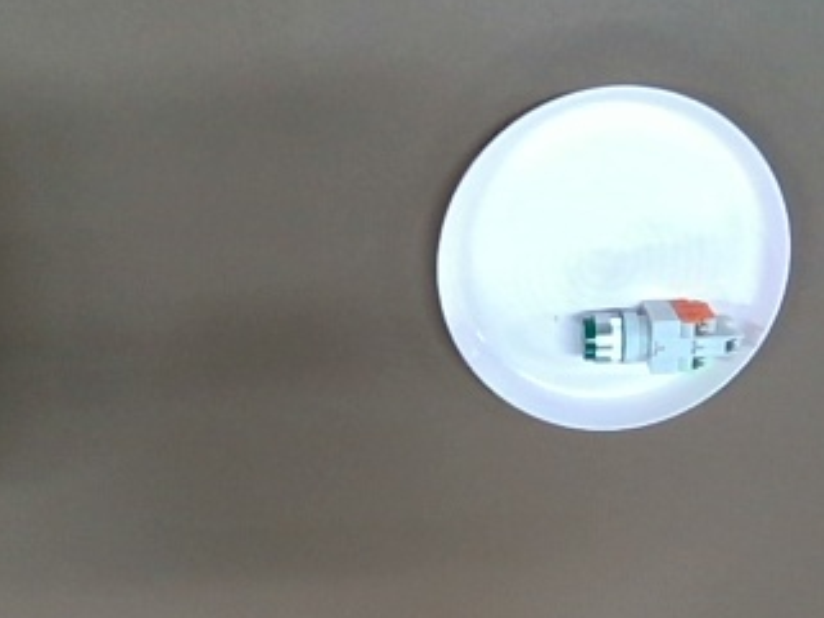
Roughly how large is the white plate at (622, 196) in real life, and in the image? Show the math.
True size ≈ 18.5 cm
Edges: (440, 258), (789, 258)
Size in pixels = 789 - 440 = 349 px
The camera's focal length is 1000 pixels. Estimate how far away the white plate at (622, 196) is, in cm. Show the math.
Depth = focal length × true size / size in pixels = 1000 × 18.5 / 349 = 53.0 cm
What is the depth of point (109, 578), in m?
0.62
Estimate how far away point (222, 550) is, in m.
0.61
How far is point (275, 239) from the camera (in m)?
0.54
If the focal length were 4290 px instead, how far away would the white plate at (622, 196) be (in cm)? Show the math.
Depth = focal length × true size / size in pixels = 4290 × 18.5 / 349 = 227.4 cm
